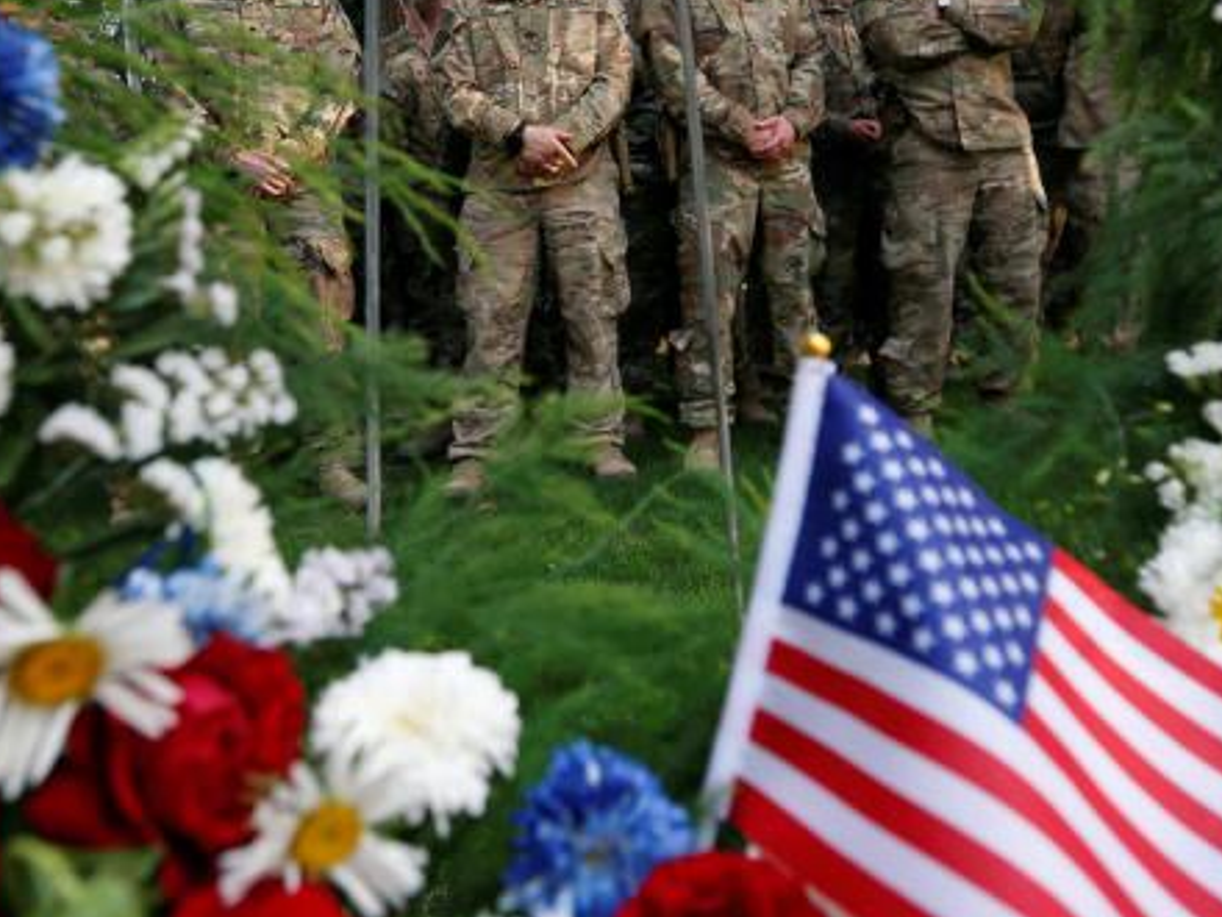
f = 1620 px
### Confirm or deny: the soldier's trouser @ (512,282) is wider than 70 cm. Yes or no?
no

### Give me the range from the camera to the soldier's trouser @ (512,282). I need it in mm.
I'd say 4527 mm.

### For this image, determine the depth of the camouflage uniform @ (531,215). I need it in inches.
Looks like 182.4 in.

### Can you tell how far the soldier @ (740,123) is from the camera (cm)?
Close to 473.4 cm.

